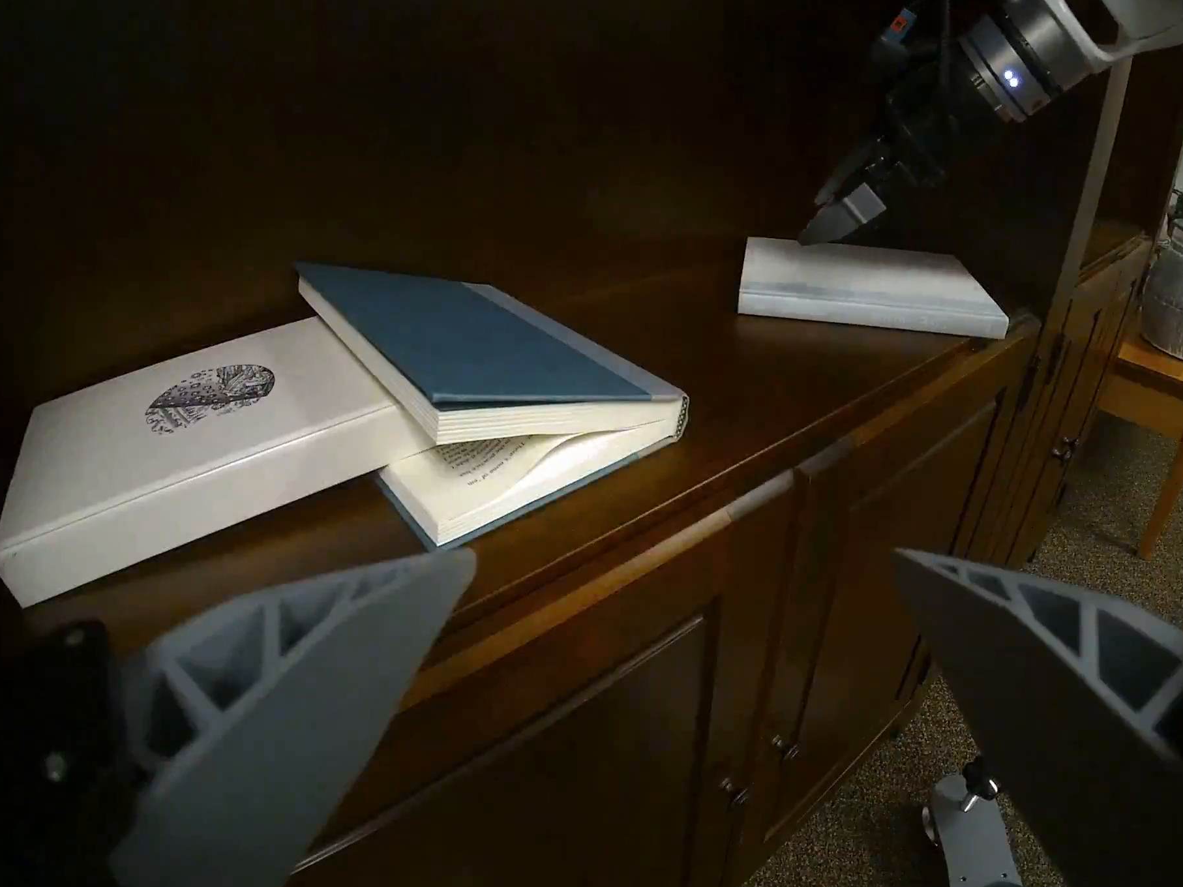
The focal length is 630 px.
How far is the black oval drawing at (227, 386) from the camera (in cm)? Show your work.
Real size ~ 7.4 cm
Edges: (145, 415), (272, 371)
Size in the image = sqrt((272 - 145)**2 + (415 - 371)**2) = 134 px
Depth = focal length * real size / size in the image = 630 * 7.4 / 134 = 34.8 cm
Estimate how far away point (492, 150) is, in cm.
48.6
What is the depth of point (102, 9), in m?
0.28
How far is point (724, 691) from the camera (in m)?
0.44
